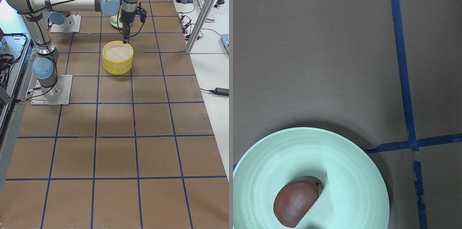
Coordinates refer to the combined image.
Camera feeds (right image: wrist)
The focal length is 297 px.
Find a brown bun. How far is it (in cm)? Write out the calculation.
Position in the image: (296, 203)
Edges: (278, 220), (313, 176)
Apparent span = sqrt((313 - 278)^2 + (220 - 176)^2) = 56 px
Real span: about 6.8 cm
Depth = focal length * real span / apparent span = 297 * 6.8 / 56 = 36.1 cm
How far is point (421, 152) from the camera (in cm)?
38.5
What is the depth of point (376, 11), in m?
0.368
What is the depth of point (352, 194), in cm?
39.3
